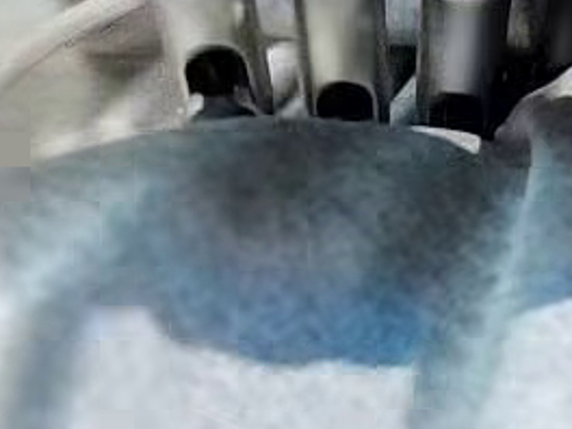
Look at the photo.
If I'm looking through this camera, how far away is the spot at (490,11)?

110 millimeters

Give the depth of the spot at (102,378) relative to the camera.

112 millimeters

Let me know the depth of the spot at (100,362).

113 millimeters

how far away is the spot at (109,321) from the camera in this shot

115 millimeters

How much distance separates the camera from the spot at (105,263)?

119 millimeters

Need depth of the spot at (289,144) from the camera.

118 millimeters

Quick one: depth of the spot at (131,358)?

113 millimeters

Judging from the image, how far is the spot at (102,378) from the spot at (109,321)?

9 millimeters

